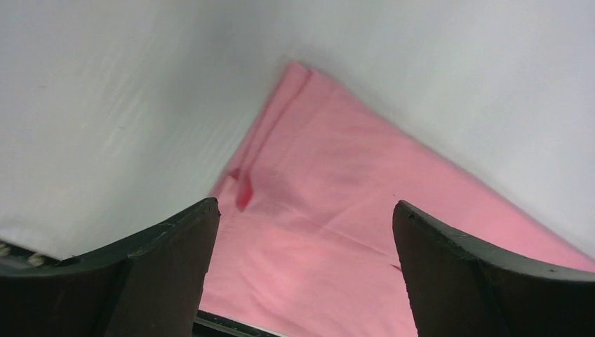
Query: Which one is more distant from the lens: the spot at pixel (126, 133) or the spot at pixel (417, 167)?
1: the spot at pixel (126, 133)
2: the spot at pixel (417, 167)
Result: 2
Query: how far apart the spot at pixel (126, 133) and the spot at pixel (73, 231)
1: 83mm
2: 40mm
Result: 1
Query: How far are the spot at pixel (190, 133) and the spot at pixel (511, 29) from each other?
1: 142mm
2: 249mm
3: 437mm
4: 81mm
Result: 2
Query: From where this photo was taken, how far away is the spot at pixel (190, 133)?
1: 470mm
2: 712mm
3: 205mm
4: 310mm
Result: 3
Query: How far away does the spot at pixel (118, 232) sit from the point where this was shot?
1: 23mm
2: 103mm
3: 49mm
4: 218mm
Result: 4
